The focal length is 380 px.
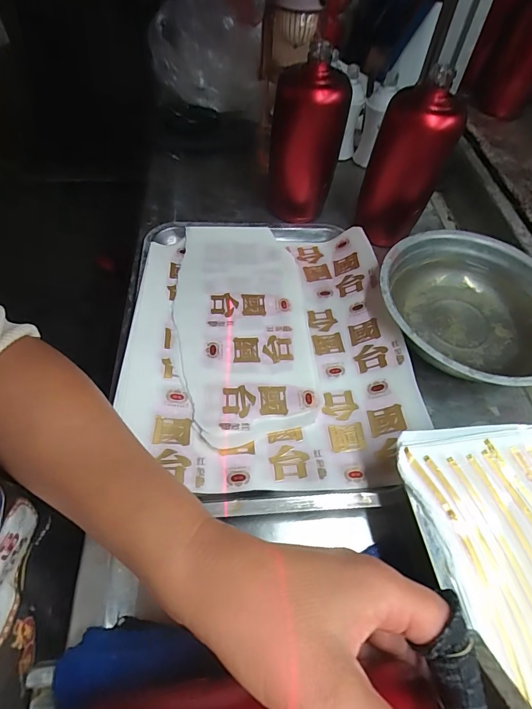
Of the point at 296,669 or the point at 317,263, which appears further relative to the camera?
the point at 317,263

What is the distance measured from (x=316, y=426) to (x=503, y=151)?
22.69 inches

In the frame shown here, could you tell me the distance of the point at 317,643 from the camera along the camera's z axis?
0.445 ft

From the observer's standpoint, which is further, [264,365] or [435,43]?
[435,43]

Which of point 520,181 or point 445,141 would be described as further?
point 520,181

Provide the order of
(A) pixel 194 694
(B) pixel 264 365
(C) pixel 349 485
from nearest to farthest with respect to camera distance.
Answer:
(A) pixel 194 694
(C) pixel 349 485
(B) pixel 264 365

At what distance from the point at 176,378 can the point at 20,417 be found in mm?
153

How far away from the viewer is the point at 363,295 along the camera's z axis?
42.4 cm

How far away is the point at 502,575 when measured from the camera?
24.8 centimetres

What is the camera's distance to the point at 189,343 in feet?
1.268

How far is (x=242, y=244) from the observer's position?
0.474 meters

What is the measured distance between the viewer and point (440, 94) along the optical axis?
381 mm

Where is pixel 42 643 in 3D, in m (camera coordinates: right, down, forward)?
(-0.154, 0.200, 0.263)

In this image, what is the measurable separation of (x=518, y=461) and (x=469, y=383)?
0.119m

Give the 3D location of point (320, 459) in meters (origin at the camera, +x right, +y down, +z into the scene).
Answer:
(0.048, 0.092, 0.330)

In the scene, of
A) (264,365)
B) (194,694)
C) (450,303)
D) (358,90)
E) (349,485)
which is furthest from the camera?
(358,90)

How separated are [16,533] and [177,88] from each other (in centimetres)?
70.4

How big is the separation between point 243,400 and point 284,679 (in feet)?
0.781

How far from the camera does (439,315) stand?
1.413ft

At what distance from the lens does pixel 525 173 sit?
585mm

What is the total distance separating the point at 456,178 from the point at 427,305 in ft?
0.971

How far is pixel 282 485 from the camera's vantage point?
1.032 ft

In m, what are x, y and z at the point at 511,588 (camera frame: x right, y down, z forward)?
(0.159, 0.151, 0.246)
